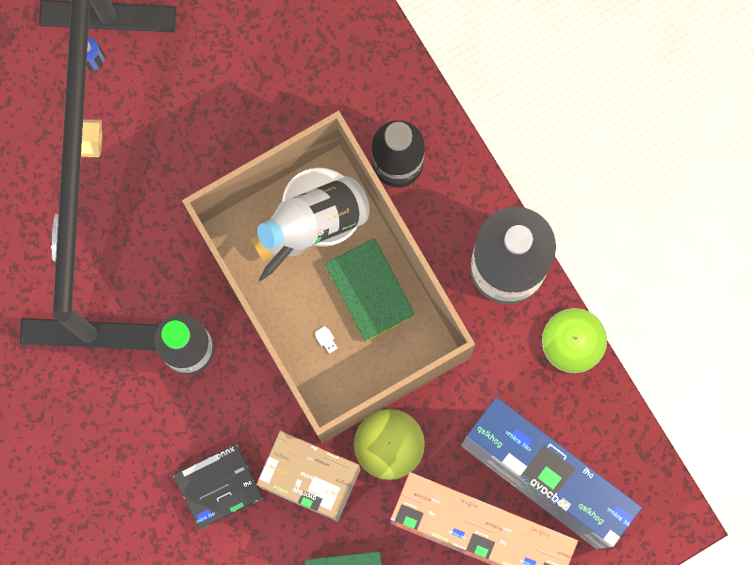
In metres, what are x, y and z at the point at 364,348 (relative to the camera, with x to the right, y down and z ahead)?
(-0.015, 0.077, 3.724)

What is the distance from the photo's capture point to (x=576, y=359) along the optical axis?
12.014 ft

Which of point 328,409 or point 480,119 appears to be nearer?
point 328,409

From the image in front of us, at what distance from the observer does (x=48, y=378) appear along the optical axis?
3726 millimetres

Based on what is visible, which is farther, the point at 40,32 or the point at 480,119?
the point at 480,119

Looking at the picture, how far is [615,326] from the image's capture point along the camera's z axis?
4458 mm

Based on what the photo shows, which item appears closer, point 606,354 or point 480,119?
point 606,354

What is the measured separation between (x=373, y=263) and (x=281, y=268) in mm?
112

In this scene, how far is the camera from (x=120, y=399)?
3.723 metres

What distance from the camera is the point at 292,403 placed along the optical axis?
3.722m

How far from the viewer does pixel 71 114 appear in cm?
342.7

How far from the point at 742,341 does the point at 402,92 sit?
35.51 inches

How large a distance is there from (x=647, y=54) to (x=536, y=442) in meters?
1.184

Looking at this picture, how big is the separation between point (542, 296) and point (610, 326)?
739 mm

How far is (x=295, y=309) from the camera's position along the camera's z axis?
372.9 cm

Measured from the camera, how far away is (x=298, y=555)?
12.157 ft

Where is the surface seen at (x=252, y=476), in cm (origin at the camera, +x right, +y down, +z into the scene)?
(-14.4, 22.5, 368.6)

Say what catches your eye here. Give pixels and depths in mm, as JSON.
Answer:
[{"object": "bottle", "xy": [398, 153], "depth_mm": 3557}]
